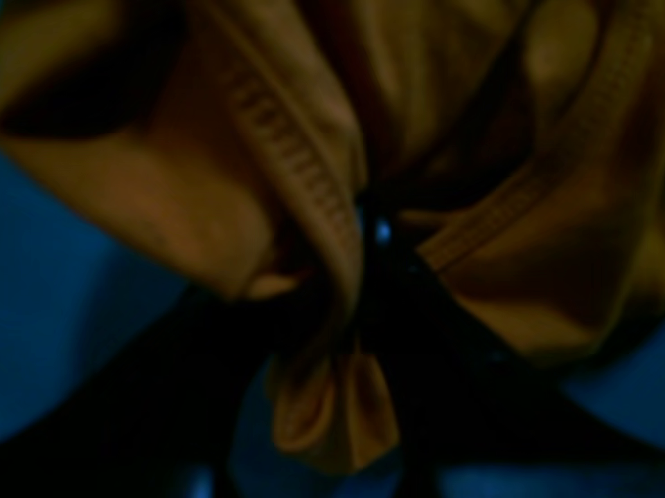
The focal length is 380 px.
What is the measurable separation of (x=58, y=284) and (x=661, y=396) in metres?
0.250

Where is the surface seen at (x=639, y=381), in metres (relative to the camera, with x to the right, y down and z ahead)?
(0.120, 0.052, 0.147)

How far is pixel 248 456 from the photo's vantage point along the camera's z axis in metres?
0.161

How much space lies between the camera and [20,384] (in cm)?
16.8

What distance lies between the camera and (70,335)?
0.530ft

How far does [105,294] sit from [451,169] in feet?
0.480

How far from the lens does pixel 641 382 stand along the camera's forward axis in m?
0.146

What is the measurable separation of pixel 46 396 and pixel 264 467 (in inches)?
4.14

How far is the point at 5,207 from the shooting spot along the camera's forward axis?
155mm

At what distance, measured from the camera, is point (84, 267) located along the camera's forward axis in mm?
157

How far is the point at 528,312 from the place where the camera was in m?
0.129

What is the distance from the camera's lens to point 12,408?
17.0 cm

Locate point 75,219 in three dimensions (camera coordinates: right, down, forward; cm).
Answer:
(-10.6, -1.2, 15.3)

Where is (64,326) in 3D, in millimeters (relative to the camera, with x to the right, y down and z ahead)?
(-118, 34, 161)

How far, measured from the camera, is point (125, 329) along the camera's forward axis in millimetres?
159
